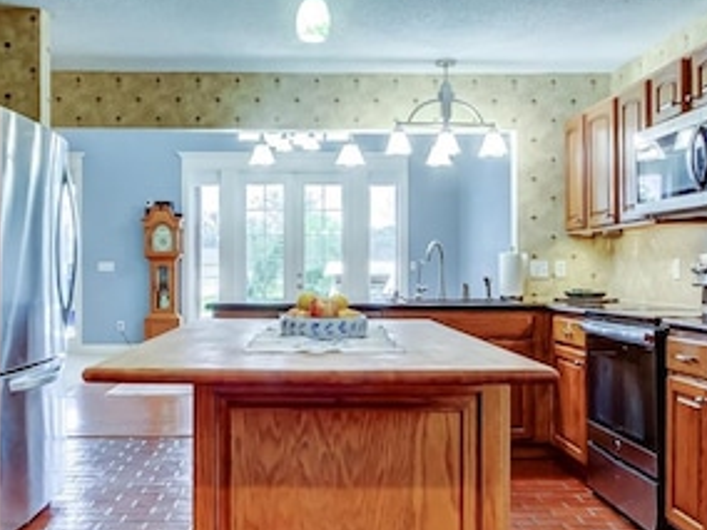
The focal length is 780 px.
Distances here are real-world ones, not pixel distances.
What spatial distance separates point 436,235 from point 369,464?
23.5 feet

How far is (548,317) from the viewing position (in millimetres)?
4450

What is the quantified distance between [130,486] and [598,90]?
151 inches

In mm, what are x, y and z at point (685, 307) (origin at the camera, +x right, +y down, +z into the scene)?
(1726, 220, 4186)

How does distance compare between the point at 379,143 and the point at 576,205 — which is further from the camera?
the point at 379,143

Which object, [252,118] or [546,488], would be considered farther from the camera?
[252,118]

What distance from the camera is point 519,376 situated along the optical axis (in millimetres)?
1509

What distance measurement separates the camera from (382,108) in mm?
5153

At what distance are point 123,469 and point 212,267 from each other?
15.2 feet

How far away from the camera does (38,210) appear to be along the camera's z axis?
3.25 metres

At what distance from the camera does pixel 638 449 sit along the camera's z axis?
131 inches

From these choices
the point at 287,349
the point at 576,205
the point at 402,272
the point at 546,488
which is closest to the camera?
the point at 287,349

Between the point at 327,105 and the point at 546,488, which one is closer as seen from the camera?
the point at 546,488

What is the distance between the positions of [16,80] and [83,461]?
210cm

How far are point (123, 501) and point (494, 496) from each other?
2367mm

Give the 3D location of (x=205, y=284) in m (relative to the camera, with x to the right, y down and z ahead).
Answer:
(-1.69, 0.22, 8.65)

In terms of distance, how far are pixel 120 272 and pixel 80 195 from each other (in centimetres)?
98

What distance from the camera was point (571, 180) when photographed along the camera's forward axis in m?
5.04

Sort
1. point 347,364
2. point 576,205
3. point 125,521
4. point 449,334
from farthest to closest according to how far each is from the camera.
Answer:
point 576,205
point 125,521
point 449,334
point 347,364

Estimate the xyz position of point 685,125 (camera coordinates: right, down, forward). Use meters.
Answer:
(1.44, -0.61, 3.49)

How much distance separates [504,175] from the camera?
24.7ft

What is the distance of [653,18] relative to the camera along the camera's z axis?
4.14 m

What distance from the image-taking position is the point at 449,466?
1760mm
